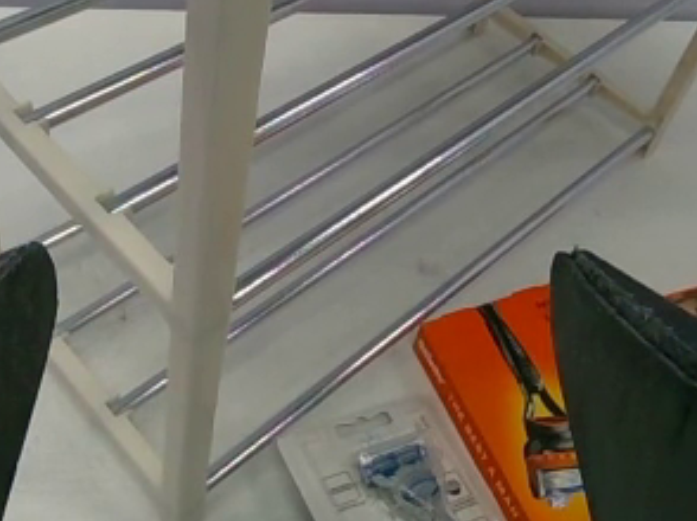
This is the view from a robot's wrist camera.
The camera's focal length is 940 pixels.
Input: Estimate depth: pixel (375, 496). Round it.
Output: 49 centimetres
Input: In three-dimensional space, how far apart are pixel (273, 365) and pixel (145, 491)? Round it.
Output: 10 centimetres
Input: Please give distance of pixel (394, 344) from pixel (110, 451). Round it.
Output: 17 centimetres
